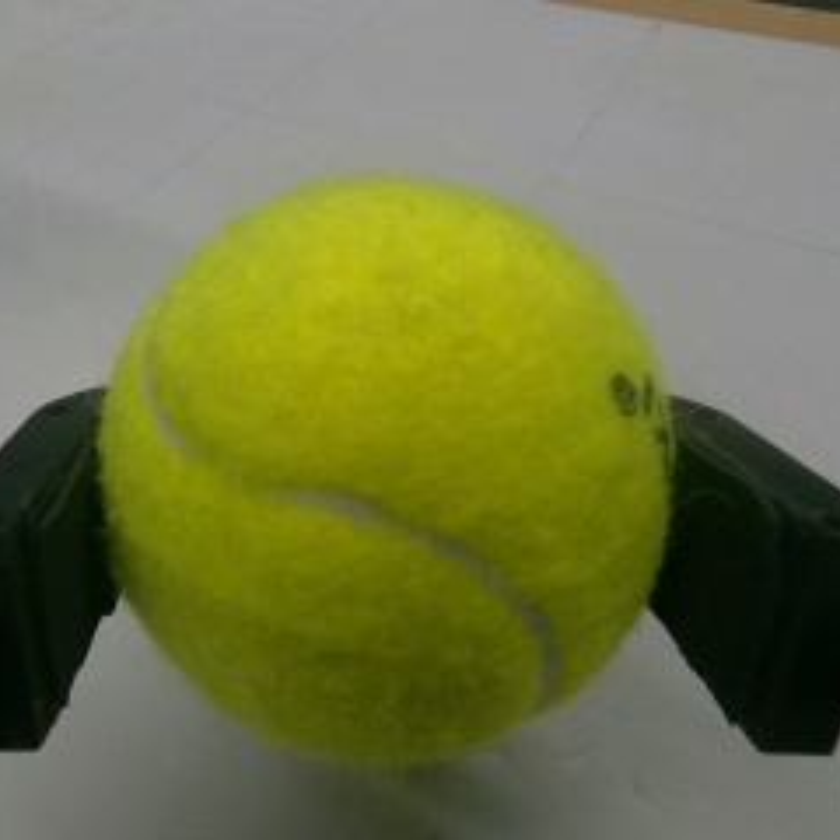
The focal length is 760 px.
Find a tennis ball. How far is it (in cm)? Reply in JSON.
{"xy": [386, 432], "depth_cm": 5.2}
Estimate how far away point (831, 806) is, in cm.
12.3
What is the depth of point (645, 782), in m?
0.13
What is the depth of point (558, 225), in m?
0.23
